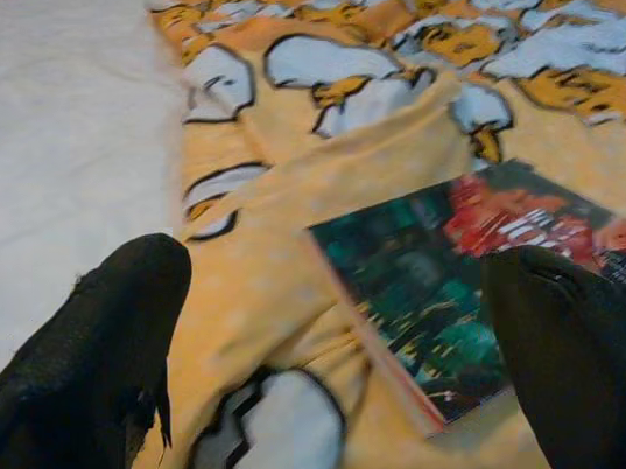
the book at pixel (473,264) z-depth	301 millimetres
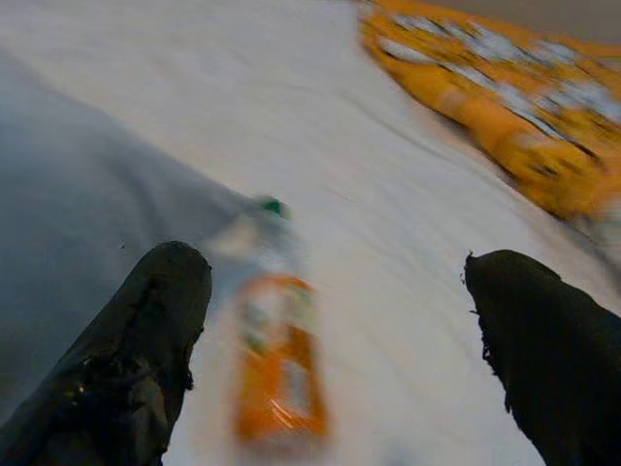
the spot at (495,214) z-depth	432 millimetres
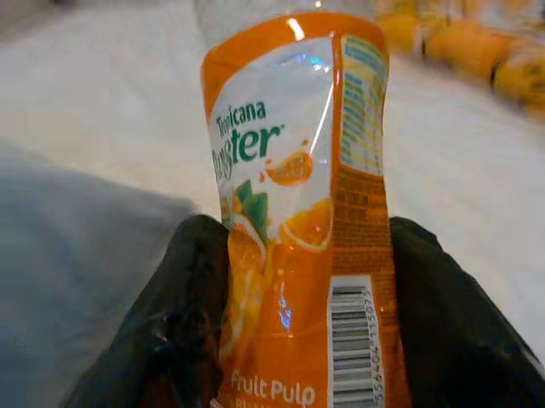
the orange Tropicana label at pixel (298,195) z-depth	72 millimetres
